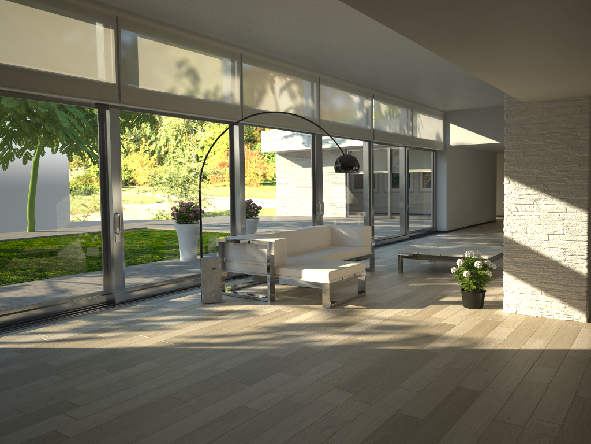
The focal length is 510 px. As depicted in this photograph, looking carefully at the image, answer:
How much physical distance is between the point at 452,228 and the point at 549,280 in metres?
8.94

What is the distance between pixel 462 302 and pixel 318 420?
3.10 metres

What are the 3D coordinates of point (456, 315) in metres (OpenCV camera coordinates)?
(1.51, 0.93, 4.78)

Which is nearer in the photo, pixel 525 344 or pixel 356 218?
pixel 525 344

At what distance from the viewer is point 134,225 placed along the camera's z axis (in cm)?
561

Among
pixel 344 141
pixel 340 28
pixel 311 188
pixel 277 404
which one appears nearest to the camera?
pixel 277 404

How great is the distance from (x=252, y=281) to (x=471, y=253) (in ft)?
8.88

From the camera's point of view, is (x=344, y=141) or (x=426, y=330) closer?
(x=426, y=330)

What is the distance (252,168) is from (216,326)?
3013 millimetres

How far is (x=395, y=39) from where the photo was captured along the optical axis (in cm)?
642

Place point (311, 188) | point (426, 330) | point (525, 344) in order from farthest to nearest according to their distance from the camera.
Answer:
point (311, 188) > point (426, 330) > point (525, 344)

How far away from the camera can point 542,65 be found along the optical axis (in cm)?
321

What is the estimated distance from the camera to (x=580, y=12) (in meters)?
2.22

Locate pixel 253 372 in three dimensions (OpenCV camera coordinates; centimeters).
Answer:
(-28, 103, 338)

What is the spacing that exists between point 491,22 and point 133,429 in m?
2.62

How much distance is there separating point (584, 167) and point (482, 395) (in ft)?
8.12

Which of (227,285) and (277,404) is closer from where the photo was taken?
(277,404)

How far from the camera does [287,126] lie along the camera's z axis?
7.58 m

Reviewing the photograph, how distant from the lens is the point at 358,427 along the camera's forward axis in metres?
2.58

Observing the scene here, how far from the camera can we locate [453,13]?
221cm

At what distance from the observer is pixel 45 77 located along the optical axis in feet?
15.1

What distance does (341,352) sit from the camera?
375cm

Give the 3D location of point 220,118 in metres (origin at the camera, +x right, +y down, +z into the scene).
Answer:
(-0.94, -1.21, 6.41)
